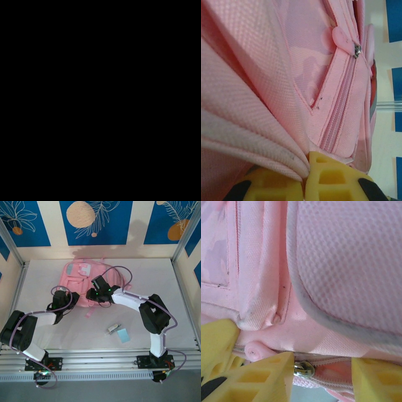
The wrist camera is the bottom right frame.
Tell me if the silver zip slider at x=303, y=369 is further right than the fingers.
no

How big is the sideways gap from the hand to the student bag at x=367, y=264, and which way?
1.7 centimetres to the right

